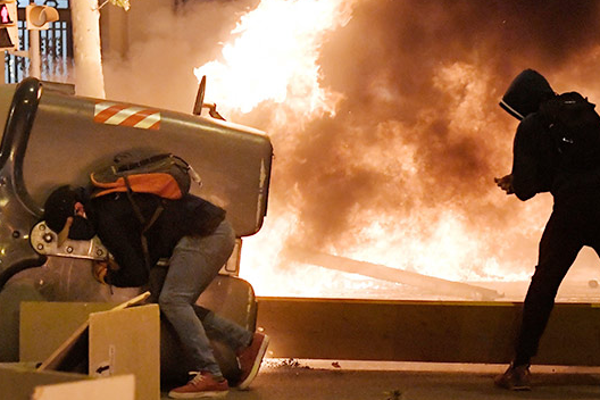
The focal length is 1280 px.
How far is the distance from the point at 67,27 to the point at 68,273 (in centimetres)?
1529

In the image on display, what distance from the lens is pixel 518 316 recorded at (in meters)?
7.54

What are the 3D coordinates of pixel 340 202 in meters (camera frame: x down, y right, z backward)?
(0.04, 0.50, -15.90)

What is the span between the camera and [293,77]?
15957 mm

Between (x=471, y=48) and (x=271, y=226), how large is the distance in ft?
10.9

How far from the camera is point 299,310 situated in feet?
25.6

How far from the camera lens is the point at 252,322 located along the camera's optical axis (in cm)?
695

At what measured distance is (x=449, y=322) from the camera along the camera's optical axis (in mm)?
7618

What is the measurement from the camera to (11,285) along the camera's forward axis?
6328 mm

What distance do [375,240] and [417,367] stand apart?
7.59m

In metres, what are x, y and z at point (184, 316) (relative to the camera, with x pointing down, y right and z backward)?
(0.59, -0.58, -6.47)

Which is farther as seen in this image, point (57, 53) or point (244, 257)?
point (57, 53)

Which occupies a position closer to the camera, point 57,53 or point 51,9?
point 51,9

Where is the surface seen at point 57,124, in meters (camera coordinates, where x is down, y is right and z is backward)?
(-0.38, -1.21, -6.36)

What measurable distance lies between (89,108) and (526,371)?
2.77 meters

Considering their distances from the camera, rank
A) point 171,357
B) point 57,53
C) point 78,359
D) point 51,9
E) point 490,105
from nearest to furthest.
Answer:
point 78,359, point 171,357, point 51,9, point 490,105, point 57,53

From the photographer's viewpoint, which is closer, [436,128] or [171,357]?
[171,357]

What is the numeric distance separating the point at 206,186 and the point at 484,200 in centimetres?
943

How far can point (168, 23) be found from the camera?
1982 centimetres

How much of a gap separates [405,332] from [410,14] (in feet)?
30.0

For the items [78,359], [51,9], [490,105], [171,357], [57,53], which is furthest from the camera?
[57,53]

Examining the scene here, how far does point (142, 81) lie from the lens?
63.5 ft

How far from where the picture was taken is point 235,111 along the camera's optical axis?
1559cm
